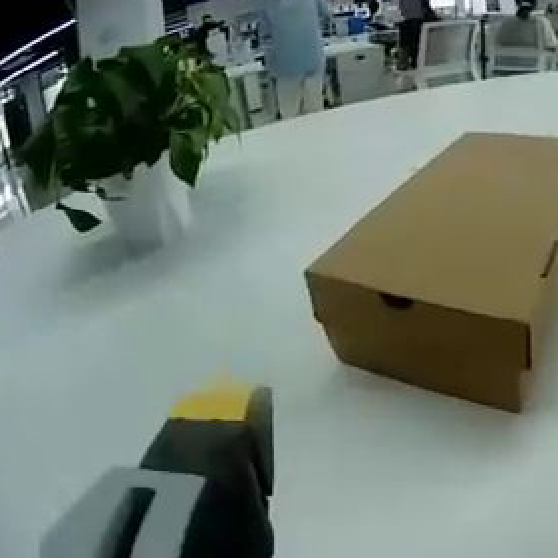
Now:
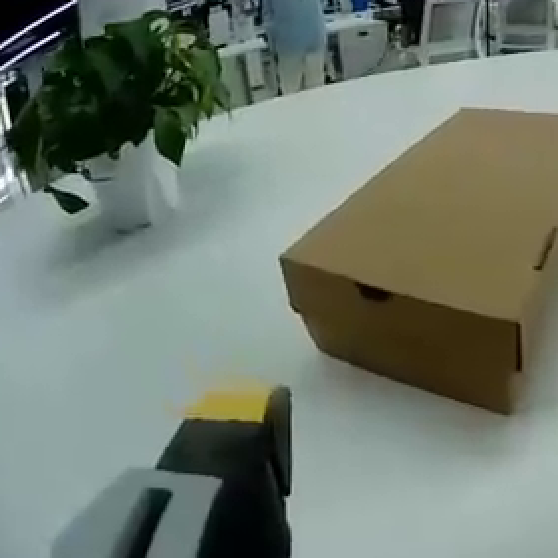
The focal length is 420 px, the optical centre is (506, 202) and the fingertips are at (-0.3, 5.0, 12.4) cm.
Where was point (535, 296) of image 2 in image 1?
[541, 304]
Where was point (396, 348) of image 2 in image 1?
[413, 354]
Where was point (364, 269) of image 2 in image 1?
[385, 280]
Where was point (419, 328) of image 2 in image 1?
[436, 335]
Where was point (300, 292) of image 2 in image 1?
[324, 304]
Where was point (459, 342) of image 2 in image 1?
[474, 344]
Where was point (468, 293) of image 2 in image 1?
[480, 299]
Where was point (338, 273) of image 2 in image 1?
[363, 284]
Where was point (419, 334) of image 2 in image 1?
[437, 339]
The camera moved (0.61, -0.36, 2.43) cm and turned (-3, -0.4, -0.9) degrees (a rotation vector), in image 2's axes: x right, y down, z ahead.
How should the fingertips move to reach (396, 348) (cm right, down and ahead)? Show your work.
Same point in image 1: (413, 354)
Lens distortion: large, but it mostly cancels out here
Without the rotation = (413, 354) rotated by (3, 0.4, 0.9) degrees = (415, 328)
Parallax in y = 328 - 348 = -20 px
Pixels from centre = 328 - 202 = 126 px
Depth = (focal length * move down - pixels from centre * move ahead) / parallax = (420 * (-0.36) - 126 * 2.43) / (-20) = (-151.2 - 306.18) / (-20) = -457.38 / (-20) = 22.9 cm
Right of the camera ~ -6.5 cm
Down from the camera ~ 8.5 cm
Offset = (right, down, depth) - fingertips = (-6.5, 8.5, 22.9) - (-0.3, 5.0, 12.4) = (-6.2, 3.5, 10.5) cm
Between the fingers? no
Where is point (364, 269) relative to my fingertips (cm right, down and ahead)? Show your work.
Same point in image 1: (385, 280)
Lens distortion: small
Without the rotation = (385, 280) rotated by (3, 0.4, 0.9) degrees = (388, 255)
Parallax in x = 388 - 364 = 24 px
Pixels from centre = 388 - 506 = -118 px
Depth = (focal length * move right - pixels from centre * move ahead) / parallax = (420 * 0.61 - (-118) * 2.43) / 24 = (256.2 - (-286.74)) / 24 = 542.94 / 24 = 22.6 cm
Right of the camera ~ -8.1 cm
Down from the camera ~ 3.7 cm
Offset = (right, down, depth) - fingertips = (-8.1, 3.7, 22.6) - (-0.3, 5.0, 12.4) = (-7.8, -1.3, 10.2) cm
Between the fingers? no
